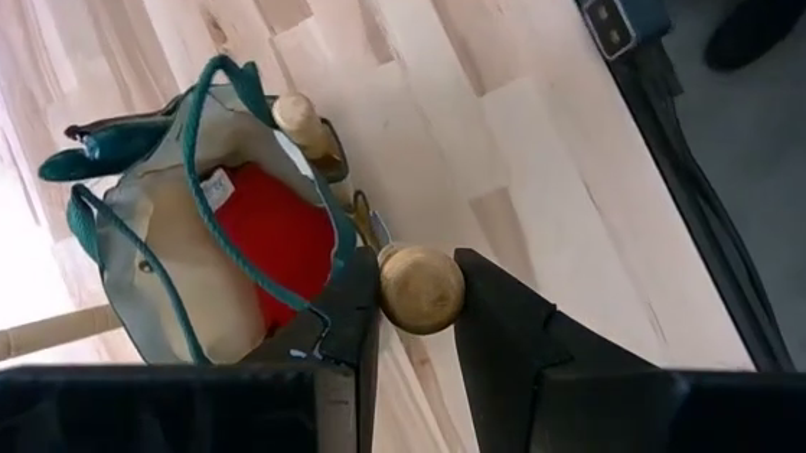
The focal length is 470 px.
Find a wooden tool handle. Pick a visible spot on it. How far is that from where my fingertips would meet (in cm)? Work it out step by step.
Where the fingertips would meet: at (413, 278), depth ≈ 11.0 cm
Wooden tool handle: at (420, 273), depth ≈ 8.8 cm
Forward = object depth − fingertip depth = 8.8 − 11.0 = -2.2 cm
Right of the fingertips ≈ -0.1 cm
Down from the fingertips ≈ -0.5 cm
Distance = √(forward² + right² + down²) = √((-2.2)² + (-0.1)² + (-0.5)²) = 2.3 cm
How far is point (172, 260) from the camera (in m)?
0.286
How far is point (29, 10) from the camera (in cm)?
42.6
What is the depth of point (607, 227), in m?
0.349
